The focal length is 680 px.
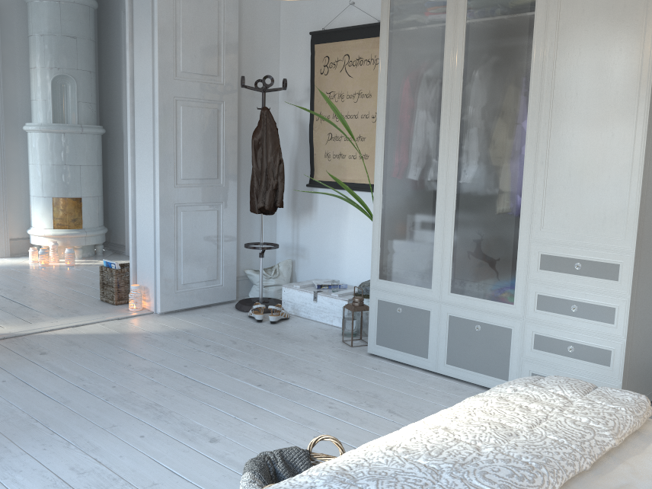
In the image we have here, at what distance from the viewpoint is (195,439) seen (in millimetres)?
2696

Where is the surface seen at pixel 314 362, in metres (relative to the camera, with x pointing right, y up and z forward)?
(-0.06, -0.65, 3.73)

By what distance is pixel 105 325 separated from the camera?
4.38m

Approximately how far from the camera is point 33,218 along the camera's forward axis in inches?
268

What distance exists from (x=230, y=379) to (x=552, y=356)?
1.57 m

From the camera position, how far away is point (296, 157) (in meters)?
5.24

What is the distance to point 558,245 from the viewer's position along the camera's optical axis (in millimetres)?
3042

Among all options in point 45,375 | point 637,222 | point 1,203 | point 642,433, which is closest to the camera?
point 642,433

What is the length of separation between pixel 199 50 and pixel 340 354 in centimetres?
231

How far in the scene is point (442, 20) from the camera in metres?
6.68

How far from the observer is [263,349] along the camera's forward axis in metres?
3.95

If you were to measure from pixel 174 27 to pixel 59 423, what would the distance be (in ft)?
9.05

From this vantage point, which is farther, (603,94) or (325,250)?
(325,250)

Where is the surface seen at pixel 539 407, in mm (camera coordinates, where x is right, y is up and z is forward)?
(481, -366, 1508)

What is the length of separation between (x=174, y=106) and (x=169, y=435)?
99.6 inches

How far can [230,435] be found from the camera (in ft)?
9.01

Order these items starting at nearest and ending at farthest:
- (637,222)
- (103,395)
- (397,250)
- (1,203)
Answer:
1. (637,222)
2. (103,395)
3. (397,250)
4. (1,203)

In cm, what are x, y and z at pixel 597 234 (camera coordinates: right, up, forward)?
(118, 4, 292)

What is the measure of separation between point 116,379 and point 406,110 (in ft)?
13.8

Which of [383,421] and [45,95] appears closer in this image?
[383,421]

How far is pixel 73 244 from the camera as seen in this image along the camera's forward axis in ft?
22.2

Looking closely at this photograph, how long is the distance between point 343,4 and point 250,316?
228cm
